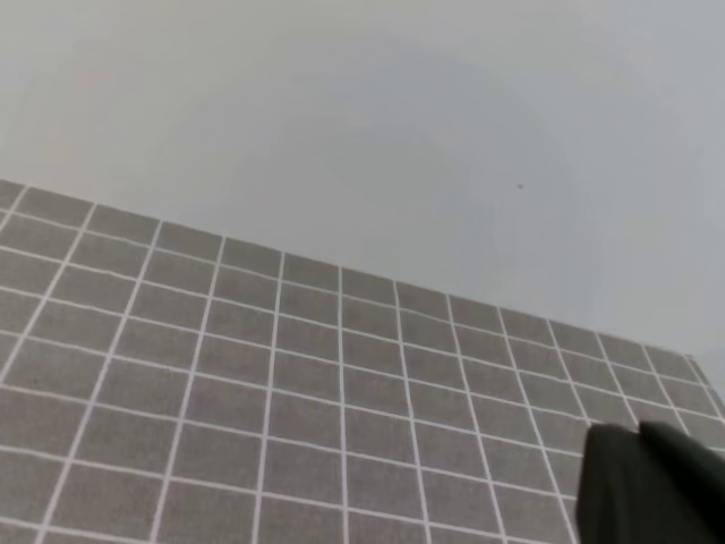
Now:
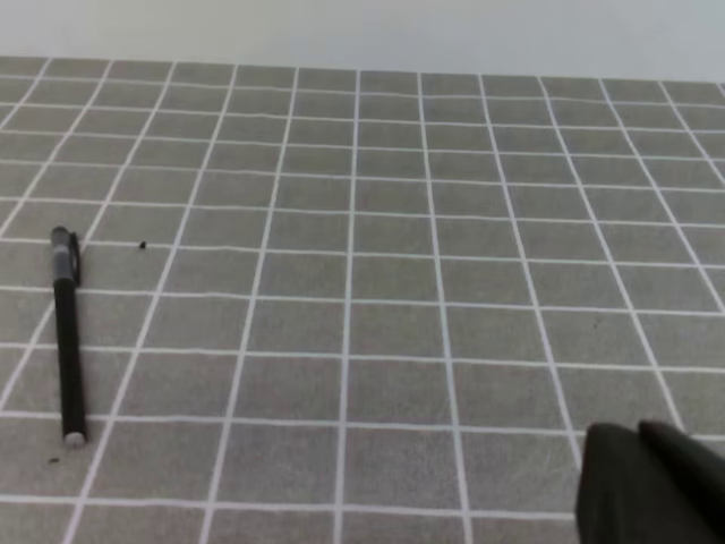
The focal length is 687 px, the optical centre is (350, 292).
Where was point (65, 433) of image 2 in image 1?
out of view
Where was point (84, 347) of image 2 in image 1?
out of view
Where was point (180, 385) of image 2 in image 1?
out of view
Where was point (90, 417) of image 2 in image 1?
out of view
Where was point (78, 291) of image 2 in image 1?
out of view
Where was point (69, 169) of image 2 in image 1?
out of view
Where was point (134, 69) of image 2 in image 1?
[51, 202]
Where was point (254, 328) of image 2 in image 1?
out of view
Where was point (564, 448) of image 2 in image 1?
out of view
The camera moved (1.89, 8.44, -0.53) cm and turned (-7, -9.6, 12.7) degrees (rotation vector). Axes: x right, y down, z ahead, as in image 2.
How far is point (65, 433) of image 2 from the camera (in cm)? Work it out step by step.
Same point in image 1: out of view, so can't triangulate
Estimated depth ~ 29.0 cm
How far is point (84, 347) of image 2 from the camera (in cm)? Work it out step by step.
Same point in image 1: out of view, so can't triangulate
Estimated depth ~ 32.9 cm
